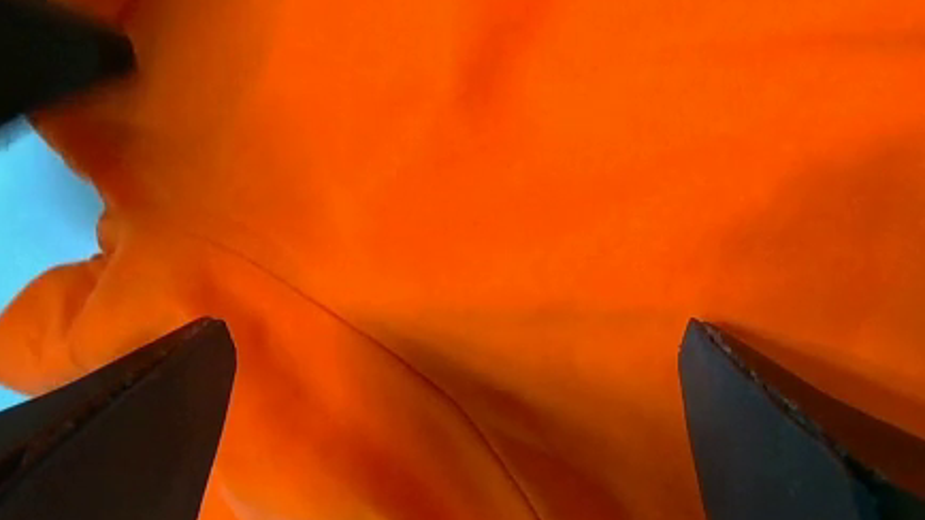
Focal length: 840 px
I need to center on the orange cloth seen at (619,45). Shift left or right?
right
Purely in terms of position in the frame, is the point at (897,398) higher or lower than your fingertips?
lower
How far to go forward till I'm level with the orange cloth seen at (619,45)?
4.9 centimetres
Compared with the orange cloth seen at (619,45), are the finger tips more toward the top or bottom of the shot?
bottom
